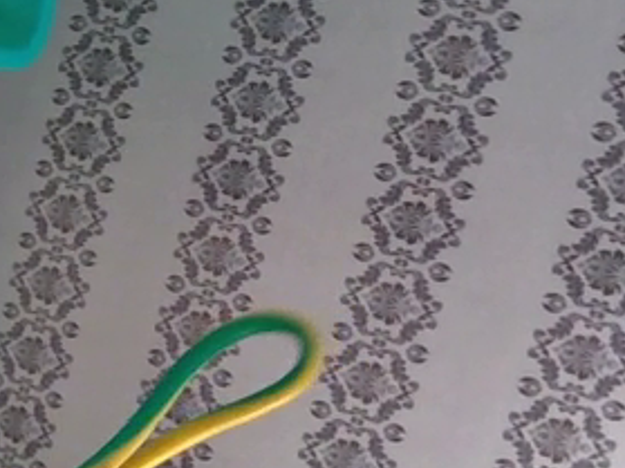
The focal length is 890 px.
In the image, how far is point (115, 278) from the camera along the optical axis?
685 mm

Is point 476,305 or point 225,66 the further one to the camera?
point 225,66

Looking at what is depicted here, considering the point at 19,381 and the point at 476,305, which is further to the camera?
the point at 19,381

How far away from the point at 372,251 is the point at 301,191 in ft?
0.227

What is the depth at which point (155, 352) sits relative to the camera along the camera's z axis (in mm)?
678

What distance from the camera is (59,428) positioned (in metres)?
0.691

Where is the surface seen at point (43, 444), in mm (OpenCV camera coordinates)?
(-219, 172, 693)

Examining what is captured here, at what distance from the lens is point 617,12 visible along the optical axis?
61.9 cm

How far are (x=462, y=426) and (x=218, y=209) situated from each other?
239mm

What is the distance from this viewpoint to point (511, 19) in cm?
63.3

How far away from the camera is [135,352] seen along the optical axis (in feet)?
2.232

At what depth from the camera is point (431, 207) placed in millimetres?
640

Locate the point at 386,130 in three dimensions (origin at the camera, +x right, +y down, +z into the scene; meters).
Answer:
(0.051, -0.073, 0.648)

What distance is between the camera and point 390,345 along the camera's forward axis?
0.643 m

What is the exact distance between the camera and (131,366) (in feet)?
2.234

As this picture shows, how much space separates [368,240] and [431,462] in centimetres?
16.5

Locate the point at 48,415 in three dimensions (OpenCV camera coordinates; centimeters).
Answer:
(-21.5, 14.8, 69.3)

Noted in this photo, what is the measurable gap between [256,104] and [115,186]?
0.424 ft

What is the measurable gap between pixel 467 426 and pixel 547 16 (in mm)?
287

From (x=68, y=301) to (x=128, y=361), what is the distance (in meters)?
0.070

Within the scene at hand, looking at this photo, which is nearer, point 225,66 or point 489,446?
point 489,446
